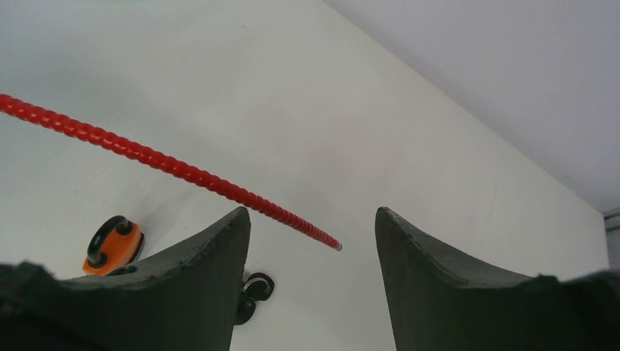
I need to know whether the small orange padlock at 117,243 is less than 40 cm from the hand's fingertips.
Yes.

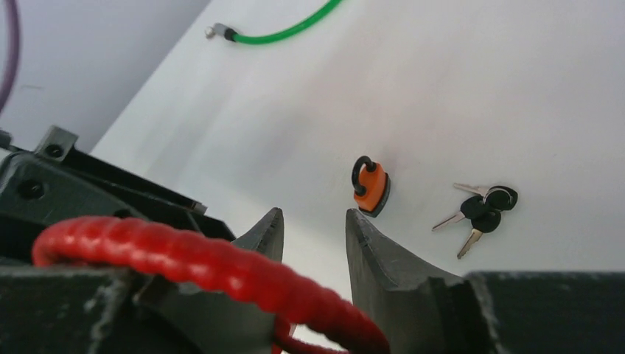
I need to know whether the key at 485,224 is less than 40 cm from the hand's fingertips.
Yes.

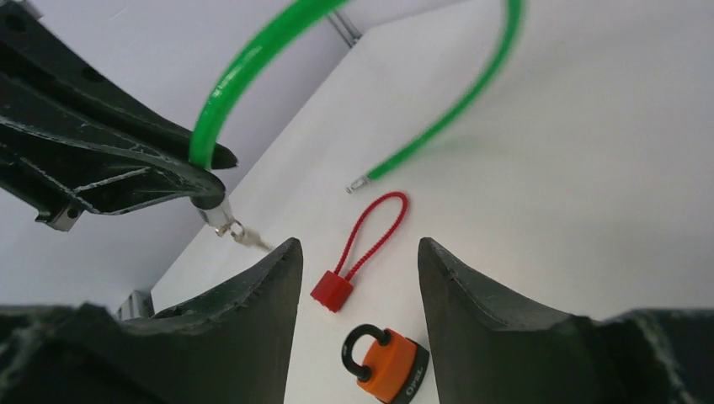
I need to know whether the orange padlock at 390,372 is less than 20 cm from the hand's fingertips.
Yes.

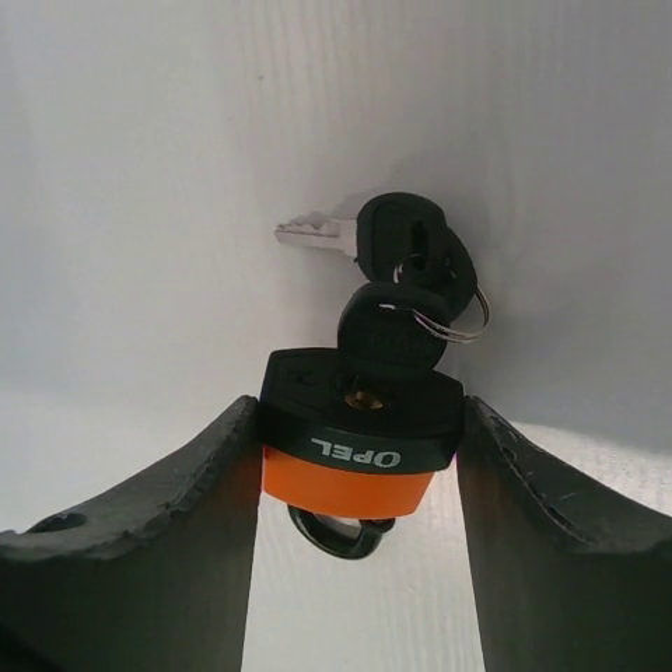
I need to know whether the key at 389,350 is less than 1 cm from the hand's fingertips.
No.

